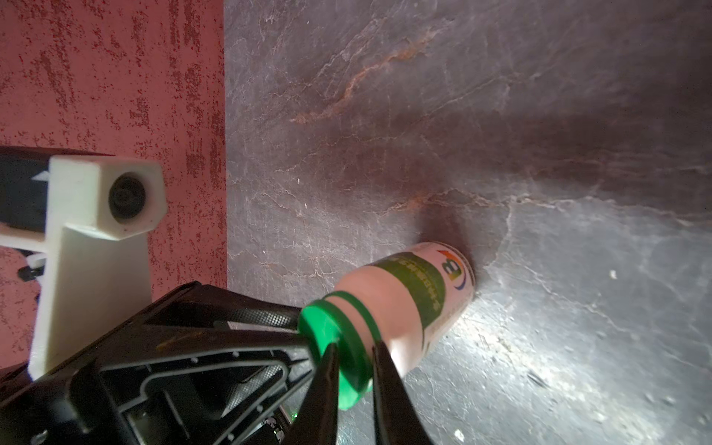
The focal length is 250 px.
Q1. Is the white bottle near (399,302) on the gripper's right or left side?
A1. right

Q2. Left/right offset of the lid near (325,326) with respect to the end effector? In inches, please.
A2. left by 0.4

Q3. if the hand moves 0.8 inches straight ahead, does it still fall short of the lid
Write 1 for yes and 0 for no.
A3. 0

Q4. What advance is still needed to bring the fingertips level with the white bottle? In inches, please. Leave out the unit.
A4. 0.8

